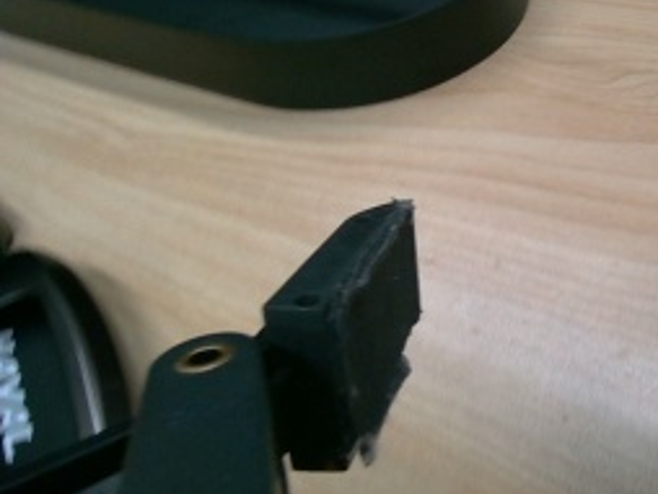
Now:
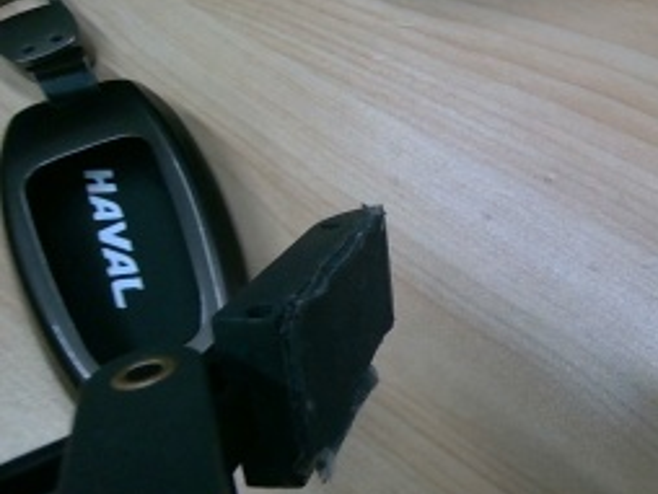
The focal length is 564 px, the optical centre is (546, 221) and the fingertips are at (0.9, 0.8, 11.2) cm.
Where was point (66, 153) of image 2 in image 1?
out of view
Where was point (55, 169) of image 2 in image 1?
out of view
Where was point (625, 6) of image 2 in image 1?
[493, 97]
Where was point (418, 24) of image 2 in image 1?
[306, 151]
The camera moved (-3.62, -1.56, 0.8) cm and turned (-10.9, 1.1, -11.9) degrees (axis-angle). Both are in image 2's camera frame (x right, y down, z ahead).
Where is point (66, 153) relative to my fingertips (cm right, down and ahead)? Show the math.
In image 1: out of view, so can't triangulate
Depth by eye ≈ 12.6 cm
Right of the camera ≈ -10.9 cm
Down from the camera ≈ -1.5 cm
Offset = (right, down, depth) - fingertips = (-10.9, -1.5, 12.6) - (0.9, 0.8, 11.2) = (-11.8, -2.3, 1.4) cm
Between the fingers? no
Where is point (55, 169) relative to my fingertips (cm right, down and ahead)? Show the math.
In image 1: out of view, so can't triangulate
Depth by eye ≈ 12.6 cm
Right of the camera = (x - centre x) · depth / focal length = (55 - 546) · 12.6 / 564 = -11.0 cm
Down from the camera = (y - centre y) · depth / focal length = (169 - 221) · 12.6 / 564 = -1.2 cm
Offset = (right, down, depth) - fingertips = (-11.0, -1.2, 12.6) - (0.9, 0.8, 11.2) = (-11.9, -2.0, 1.4) cm
Between the fingers? no
